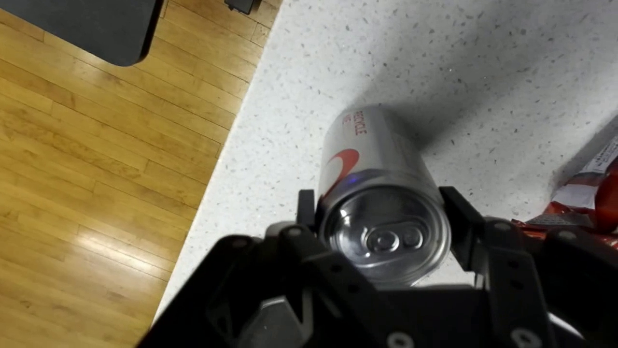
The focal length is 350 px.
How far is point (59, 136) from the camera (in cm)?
123.6
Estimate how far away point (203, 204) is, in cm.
26.9
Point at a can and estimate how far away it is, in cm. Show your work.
Location: (383, 221)
Edges: (318, 225), (430, 175)
Size in pixels = sqrt((430 - 318)^2 + (225 - 175)^2) = 123 px
Physical size ≈ 5.3 cm
Depth = focal length * physical size / size in pixels = 350 * 5.3 / 123 = 15.1 cm
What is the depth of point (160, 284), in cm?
153.2
